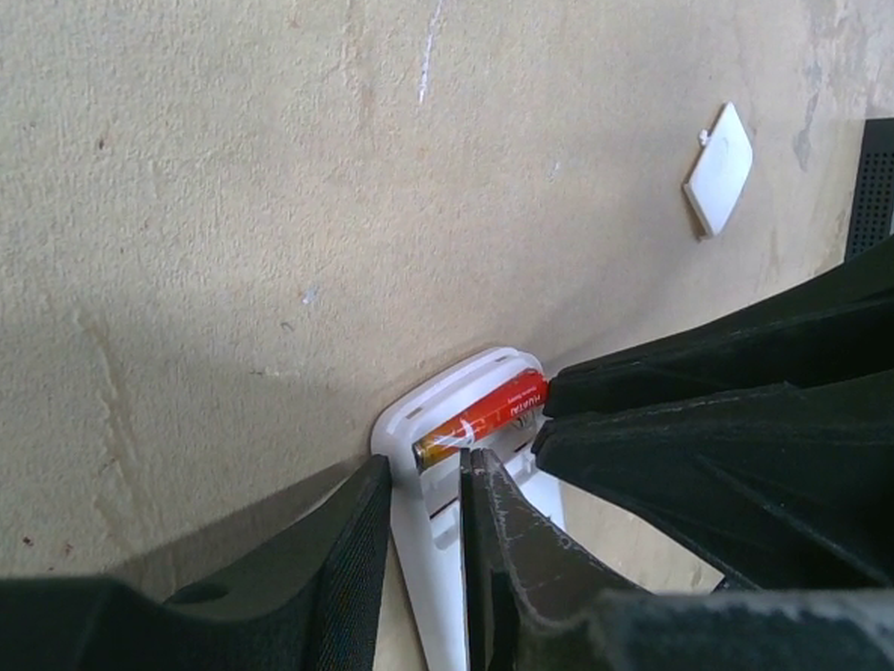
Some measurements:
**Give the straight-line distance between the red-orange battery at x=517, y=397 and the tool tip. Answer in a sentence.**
I'd put it at 0.033 m.

